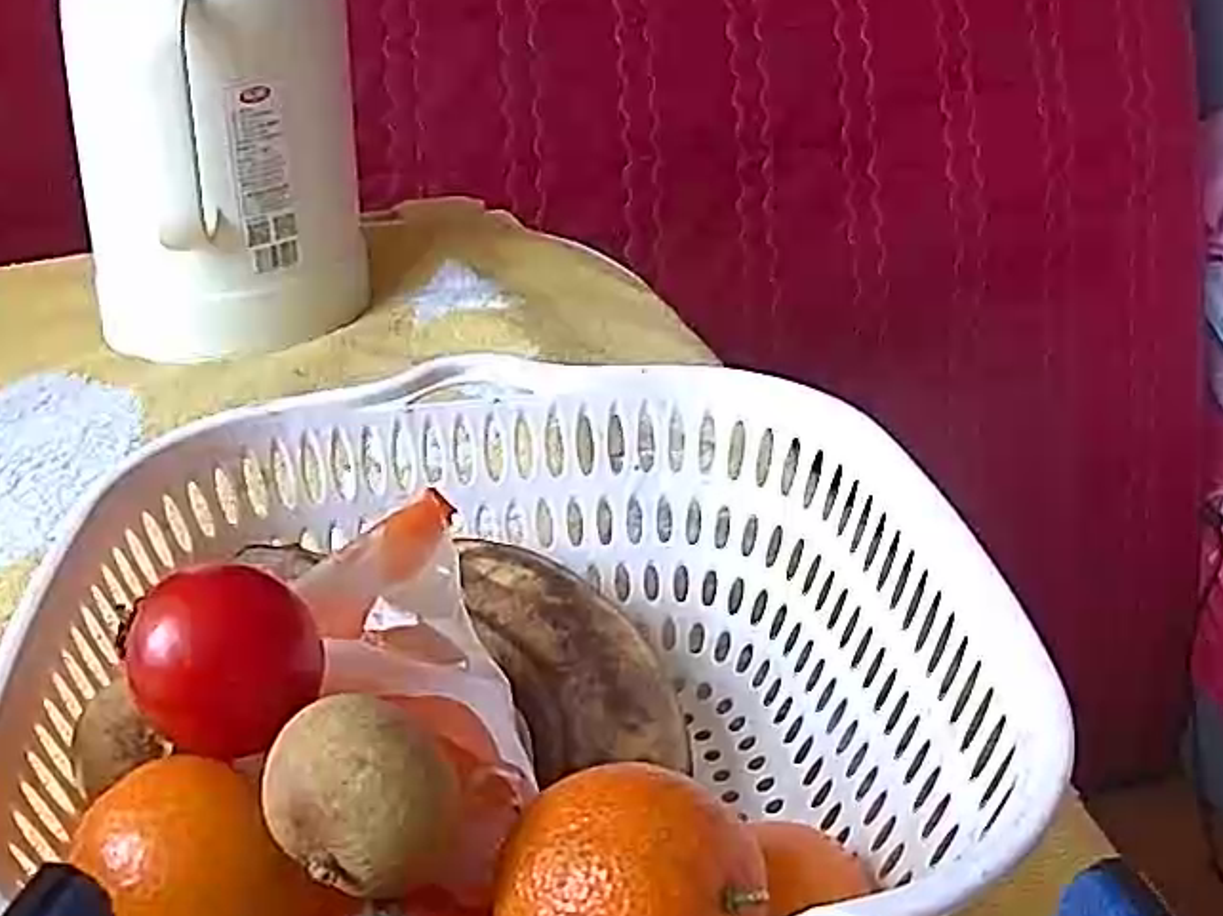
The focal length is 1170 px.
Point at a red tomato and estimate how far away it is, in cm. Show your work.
Location: (221, 657)
Endpoints: (151, 725), (290, 586)
Apparent size = √((290 - 151)² + (725 - 586)²) = 197 px
Physical size ≈ 2.9 cm
Depth = focal length × physical size / apparent size = 1170 × 2.9 / 197 = 17.2 cm
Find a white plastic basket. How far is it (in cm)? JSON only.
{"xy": [837, 518], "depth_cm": 24.2}
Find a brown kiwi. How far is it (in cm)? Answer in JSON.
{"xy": [360, 791], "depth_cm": 14.4}
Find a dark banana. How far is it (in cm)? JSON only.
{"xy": [580, 657], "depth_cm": 23.7}
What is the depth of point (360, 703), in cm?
15.4
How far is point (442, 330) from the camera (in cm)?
48.0
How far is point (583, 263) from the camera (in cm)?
56.8
